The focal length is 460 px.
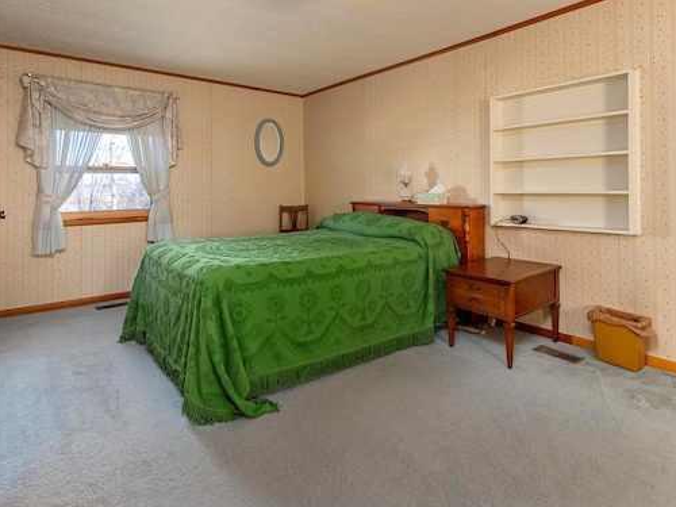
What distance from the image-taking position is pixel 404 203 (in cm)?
424

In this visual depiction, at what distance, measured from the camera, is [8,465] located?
1.92 metres

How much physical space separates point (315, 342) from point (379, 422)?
66 cm

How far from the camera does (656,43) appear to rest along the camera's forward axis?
2731mm

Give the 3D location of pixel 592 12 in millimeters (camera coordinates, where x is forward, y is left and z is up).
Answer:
(3032, -1704, 1607)

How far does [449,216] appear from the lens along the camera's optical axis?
3.76 m

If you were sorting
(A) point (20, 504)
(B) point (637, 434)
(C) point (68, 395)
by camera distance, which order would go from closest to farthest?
(A) point (20, 504), (B) point (637, 434), (C) point (68, 395)

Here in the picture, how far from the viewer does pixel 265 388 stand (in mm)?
2485

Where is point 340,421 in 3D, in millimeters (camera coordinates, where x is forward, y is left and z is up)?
(2233, -12, -819)

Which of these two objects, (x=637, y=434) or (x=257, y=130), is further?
(x=257, y=130)

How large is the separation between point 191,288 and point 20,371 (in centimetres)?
142

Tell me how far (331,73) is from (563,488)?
443 cm

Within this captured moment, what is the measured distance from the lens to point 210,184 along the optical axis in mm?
5426

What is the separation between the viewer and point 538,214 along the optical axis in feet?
11.4

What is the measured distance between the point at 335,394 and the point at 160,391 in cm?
99

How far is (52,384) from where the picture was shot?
275 cm

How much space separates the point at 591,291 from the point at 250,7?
3.08 metres

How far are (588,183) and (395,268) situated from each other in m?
1.50

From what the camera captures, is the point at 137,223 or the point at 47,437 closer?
the point at 47,437

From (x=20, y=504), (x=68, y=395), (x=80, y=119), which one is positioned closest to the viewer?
(x=20, y=504)

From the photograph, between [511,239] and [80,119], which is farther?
[80,119]

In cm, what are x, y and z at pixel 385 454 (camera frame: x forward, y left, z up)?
(193, -20, -85)

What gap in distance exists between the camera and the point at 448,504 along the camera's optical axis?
159 centimetres
